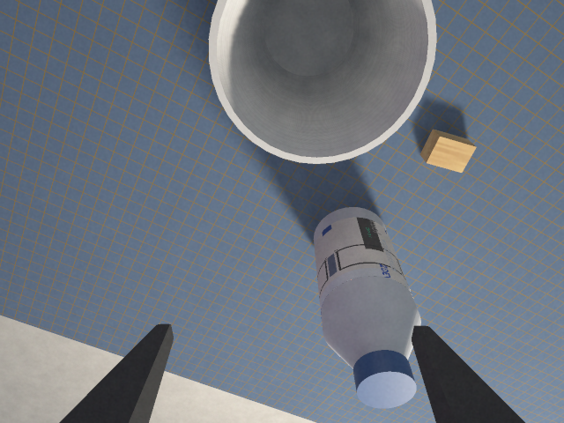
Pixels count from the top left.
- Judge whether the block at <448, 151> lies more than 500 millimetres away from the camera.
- no
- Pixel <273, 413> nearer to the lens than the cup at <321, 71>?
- no
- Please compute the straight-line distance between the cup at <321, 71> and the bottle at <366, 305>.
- approximately 144 millimetres
